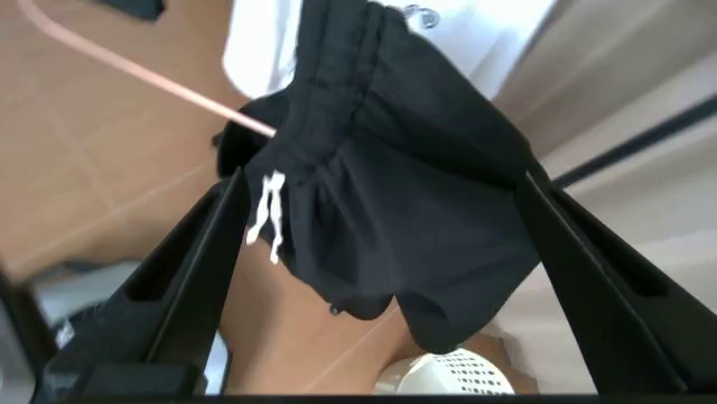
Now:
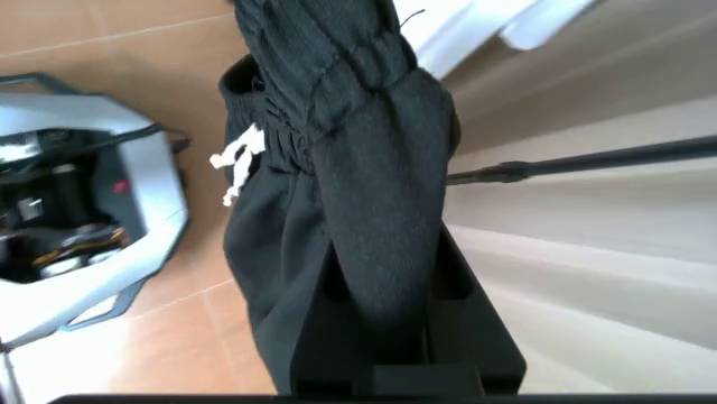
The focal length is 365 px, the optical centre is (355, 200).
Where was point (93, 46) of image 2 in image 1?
[106, 221]
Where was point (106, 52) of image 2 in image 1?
[119, 222]
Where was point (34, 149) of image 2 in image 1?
[70, 331]
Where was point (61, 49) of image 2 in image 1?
[78, 234]
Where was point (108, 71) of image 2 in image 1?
[123, 239]
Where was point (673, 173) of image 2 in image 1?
[660, 153]
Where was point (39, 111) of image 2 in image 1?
[73, 294]
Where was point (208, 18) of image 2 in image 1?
[201, 165]
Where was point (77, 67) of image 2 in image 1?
[95, 245]
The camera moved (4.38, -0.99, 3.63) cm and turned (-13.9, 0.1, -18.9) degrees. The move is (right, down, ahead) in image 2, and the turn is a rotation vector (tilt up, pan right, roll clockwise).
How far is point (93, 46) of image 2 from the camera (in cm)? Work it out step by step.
Match in image 1: (106, 221)
Lens distortion: small
Corrected for the turn = (106, 221) rotated by (13.9, -0.1, 18.9) degrees = (116, 47)
Disparity in x = 116 - 93 = 23 px
Pixels from centre = 116 - 355 = -239 px
Depth = (focal length * move right - pixels from centre * move ahead) / disparity = (365 * 4.38 - (-239) * 3.63) / 23 = (1598.7 - (-867.57)) / 23 = 2466.27 / 23 = 107.2 cm
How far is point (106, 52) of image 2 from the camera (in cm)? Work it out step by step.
Match in image 1: (119, 222)
Lens distortion: small
Corrected for the turn = (119, 222) rotated by (13.9, -0.1, 18.9) degrees = (129, 52)
Disparity in x = 129 - 106 = 23 px
Pixels from centre = 129 - 355 = -226 px
Depth = (focal length * move right - pixels from centre * move ahead) / disparity = (365 * 4.38 - (-226) * 3.63) / 23 = (1598.7 - (-820.38)) / 23 = 2419.08 / 23 = 105.2 cm
